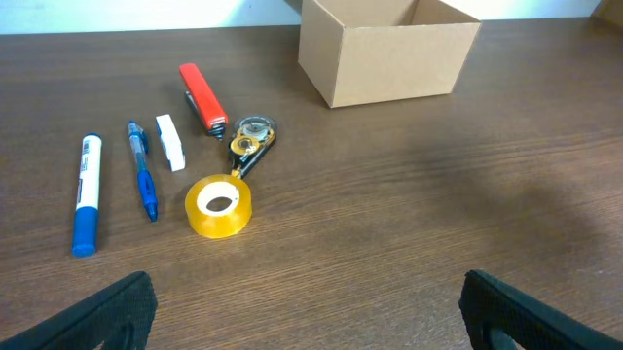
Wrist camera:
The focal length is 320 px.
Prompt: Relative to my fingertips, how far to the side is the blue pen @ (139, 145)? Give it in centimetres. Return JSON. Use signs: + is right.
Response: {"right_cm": -17}

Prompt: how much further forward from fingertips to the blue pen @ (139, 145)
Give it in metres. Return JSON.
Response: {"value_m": 0.22}

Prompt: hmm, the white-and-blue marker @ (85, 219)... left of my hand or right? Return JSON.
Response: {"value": "left"}

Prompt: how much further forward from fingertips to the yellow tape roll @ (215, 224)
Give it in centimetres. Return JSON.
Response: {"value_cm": 14}

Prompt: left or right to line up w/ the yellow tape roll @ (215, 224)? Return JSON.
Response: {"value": "left"}

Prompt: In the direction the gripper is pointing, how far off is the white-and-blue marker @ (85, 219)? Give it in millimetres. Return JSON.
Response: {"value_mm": 133}

